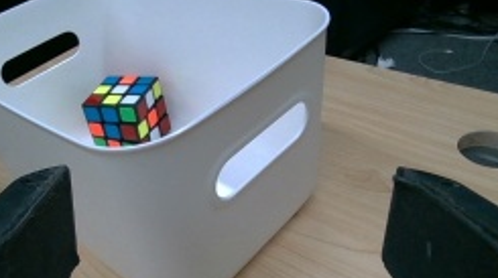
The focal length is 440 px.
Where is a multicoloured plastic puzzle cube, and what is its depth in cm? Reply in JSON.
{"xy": [125, 108], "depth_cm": 39.3}
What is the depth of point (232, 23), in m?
0.345
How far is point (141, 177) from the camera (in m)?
0.206
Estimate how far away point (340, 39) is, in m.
1.582
